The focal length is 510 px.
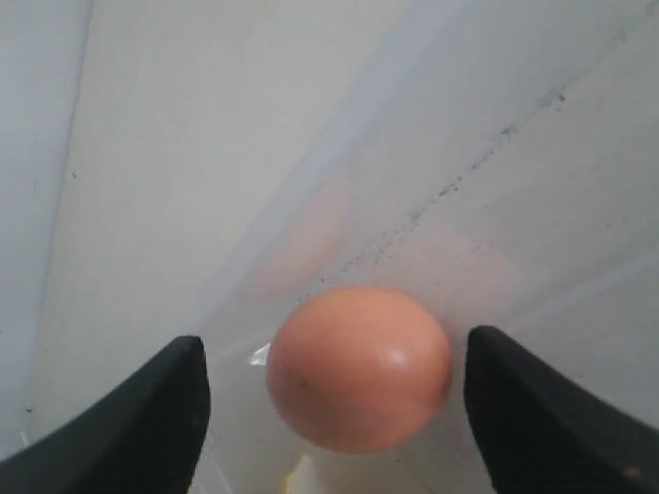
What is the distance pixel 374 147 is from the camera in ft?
0.490

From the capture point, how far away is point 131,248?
287mm

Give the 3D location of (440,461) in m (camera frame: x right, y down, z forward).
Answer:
(0.035, 0.073, 0.160)

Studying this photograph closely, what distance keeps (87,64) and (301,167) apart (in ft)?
0.523

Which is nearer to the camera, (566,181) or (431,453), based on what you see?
(566,181)

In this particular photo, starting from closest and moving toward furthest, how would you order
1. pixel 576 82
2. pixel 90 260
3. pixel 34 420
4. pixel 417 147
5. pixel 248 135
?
pixel 576 82, pixel 417 147, pixel 248 135, pixel 90 260, pixel 34 420

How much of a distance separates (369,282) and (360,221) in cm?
2.0

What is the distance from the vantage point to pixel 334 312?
4.68 inches

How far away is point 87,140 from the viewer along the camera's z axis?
0.288 m

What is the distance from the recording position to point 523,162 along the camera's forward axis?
0.120 m

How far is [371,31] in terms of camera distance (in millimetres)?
141

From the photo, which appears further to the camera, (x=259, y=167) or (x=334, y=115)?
(x=259, y=167)

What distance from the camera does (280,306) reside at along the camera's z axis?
20.1cm

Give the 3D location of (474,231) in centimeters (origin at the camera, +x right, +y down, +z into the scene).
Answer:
(3.8, 0.1, 13.3)

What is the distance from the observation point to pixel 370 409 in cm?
11.3

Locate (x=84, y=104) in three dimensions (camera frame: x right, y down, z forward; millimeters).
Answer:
(-132, -67, 278)

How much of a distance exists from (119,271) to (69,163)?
0.075 metres

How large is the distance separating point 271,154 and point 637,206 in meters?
0.116

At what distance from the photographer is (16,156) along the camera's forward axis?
31.3cm

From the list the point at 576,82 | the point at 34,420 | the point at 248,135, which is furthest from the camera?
the point at 34,420

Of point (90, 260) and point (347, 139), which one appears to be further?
point (90, 260)

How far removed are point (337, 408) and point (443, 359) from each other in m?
0.026

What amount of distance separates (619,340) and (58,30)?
277mm
